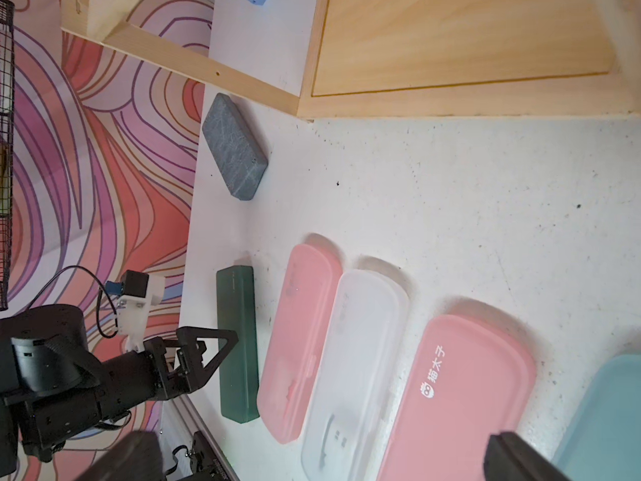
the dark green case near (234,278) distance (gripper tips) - 16in
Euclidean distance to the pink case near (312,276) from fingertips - 11in
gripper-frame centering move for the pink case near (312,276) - 1in to the left, 4in down
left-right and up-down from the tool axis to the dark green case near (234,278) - 5in to the left, 6in down
